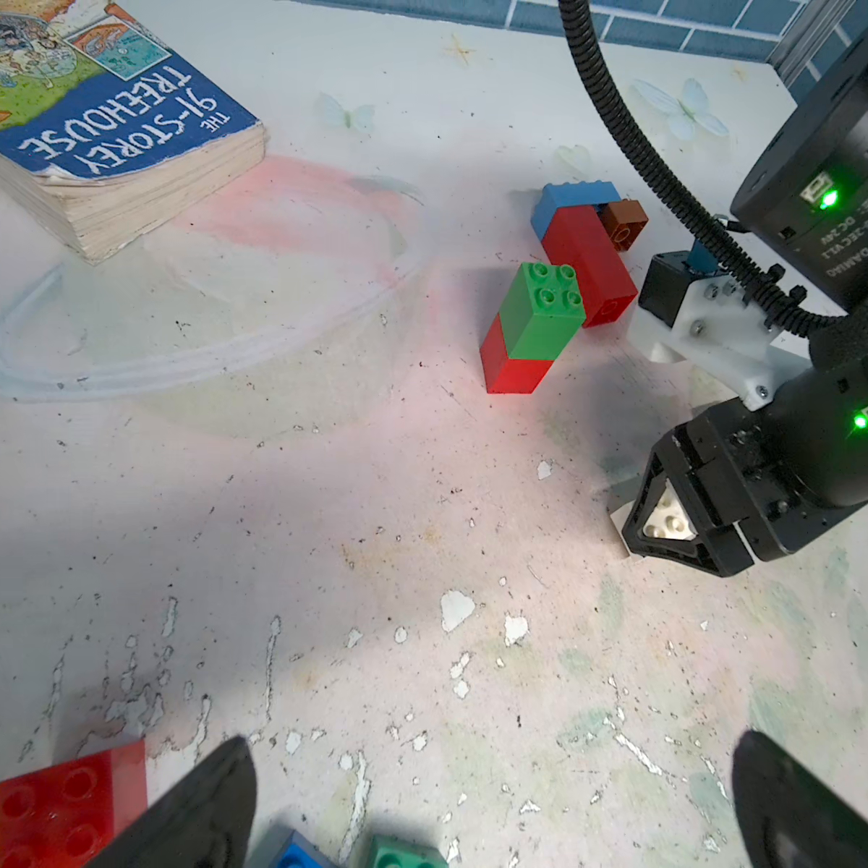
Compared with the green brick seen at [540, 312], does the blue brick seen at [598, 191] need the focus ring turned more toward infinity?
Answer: yes
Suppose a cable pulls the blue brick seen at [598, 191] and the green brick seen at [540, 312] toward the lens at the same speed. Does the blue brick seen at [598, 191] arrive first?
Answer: no
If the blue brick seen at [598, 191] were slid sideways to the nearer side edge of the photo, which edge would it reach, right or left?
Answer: right
